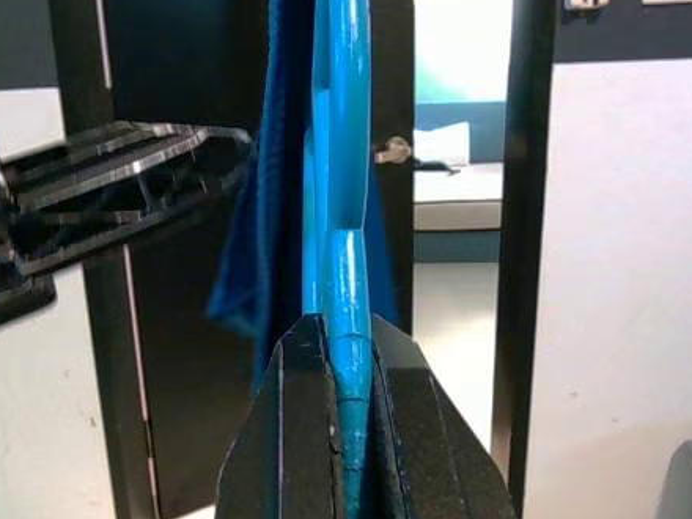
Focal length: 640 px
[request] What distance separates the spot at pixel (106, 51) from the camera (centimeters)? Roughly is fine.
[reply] 106 cm
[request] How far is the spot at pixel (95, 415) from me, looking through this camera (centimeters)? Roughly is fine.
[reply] 116 cm
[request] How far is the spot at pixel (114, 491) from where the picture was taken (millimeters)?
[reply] 1198 mm
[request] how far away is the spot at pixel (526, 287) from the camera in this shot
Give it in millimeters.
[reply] 1055 mm
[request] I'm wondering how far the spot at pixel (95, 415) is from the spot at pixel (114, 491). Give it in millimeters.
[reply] 162 mm
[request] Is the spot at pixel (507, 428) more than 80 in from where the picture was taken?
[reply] No
